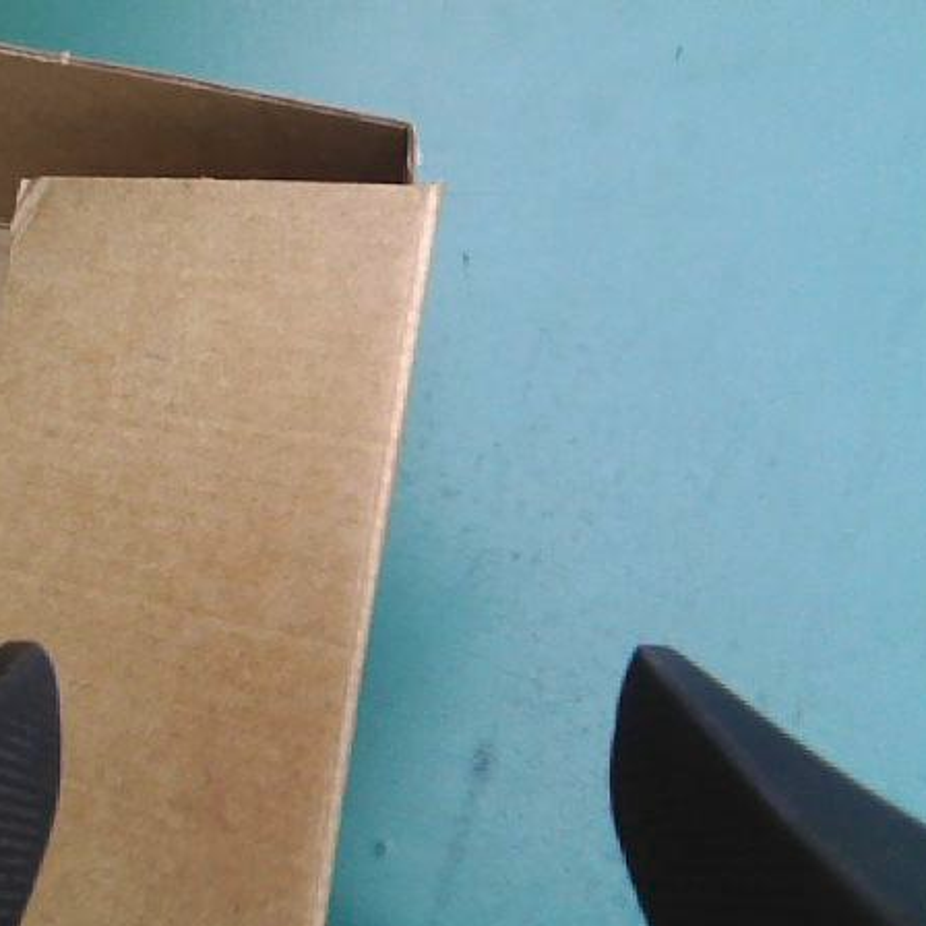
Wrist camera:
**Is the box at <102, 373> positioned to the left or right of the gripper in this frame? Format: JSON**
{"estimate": "left"}

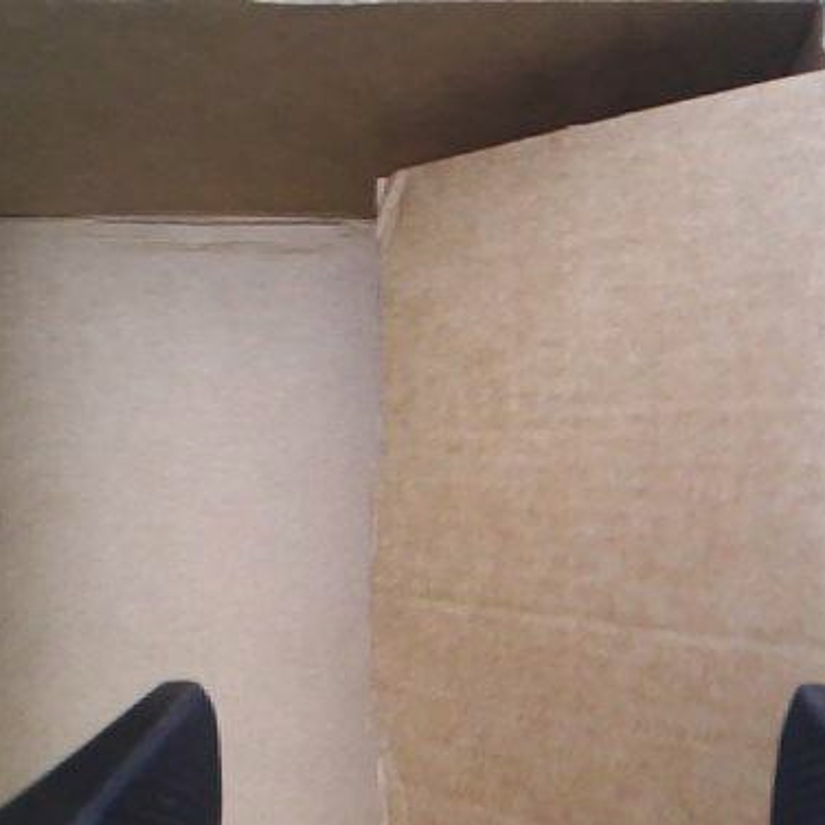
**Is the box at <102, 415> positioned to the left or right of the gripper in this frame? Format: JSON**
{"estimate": "left"}

